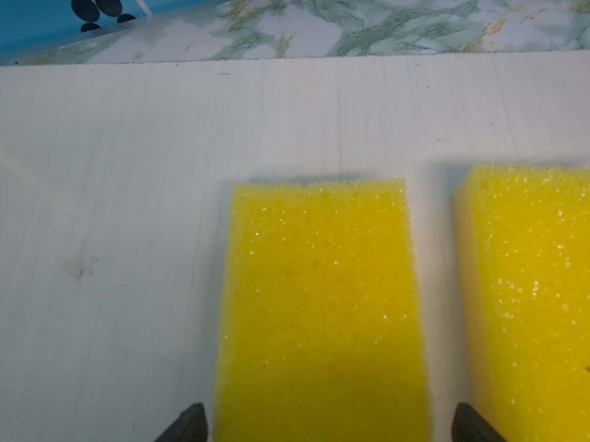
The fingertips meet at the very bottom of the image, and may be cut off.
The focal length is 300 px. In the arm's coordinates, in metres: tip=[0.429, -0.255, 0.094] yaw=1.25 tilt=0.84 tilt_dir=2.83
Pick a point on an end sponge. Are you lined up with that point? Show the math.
End sponge: at (321, 323)
Spot straight below the gripper: (324, 420)
Error right in the picture ≈ -0.001 m
Error up in the picture ≈ 0.027 m
Picture right, in the arm's axes = (cos(yaw), sin(yaw)) = (cos(1.25), sin(1.25)) = (0.315, 0.949)
Picture up, in the arm's axes = (-sin(yaw), cos(yaw)) = (-0.949, 0.315)
Move = error right × picture right + error up × picture up = -0.001 × (0.315, 0.949) + 0.027 × (-0.949, 0.315) = (-0.026, 0.008) m
New position = tip + move = (0.429, -0.255) + (-0.026, 0.008) = (0.403, -0.247) m
Distance to move = √((-0.026)² + 0.008²) = 0.027 m
Lined up (within 0.02 m)? 0.027 ≥ 0.02, so no
